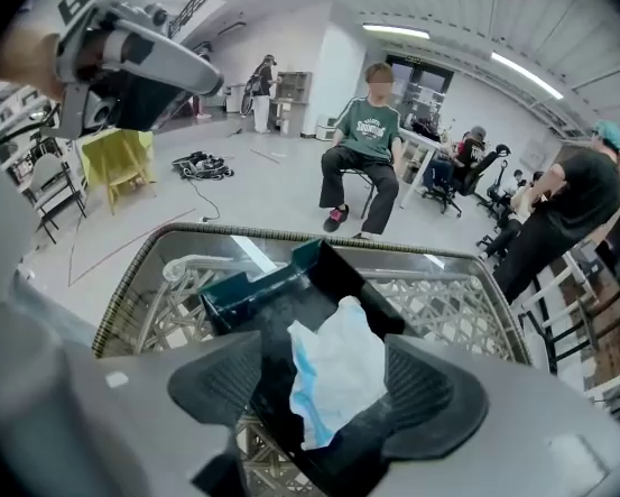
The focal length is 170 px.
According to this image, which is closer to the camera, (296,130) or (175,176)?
(175,176)

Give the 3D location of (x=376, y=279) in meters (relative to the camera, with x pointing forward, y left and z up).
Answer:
(0.221, -0.091, -0.044)

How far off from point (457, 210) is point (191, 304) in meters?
2.94

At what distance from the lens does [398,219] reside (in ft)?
5.22

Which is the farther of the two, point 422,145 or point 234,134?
point 234,134

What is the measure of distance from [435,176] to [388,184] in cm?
172.7

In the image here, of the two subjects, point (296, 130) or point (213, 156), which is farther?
point (296, 130)

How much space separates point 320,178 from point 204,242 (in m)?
1.87

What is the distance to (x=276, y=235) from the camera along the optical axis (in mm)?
242

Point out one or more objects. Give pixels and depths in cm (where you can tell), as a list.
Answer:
- open cardboard box (346,270)
- green shirt (366,128): 115.5 cm
- brass-rimmed metal lattice table (457,294): 21.8 cm

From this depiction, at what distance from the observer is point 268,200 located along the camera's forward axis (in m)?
1.46

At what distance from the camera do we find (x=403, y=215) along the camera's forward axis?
5.439ft

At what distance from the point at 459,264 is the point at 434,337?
0.18 meters

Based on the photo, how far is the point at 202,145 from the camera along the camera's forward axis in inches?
94.05

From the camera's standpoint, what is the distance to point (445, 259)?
0.26 meters

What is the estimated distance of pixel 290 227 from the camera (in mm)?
1254

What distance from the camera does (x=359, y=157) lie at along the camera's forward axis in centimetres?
113.7

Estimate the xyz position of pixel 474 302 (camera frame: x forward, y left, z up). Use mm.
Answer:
(209, -284, -93)
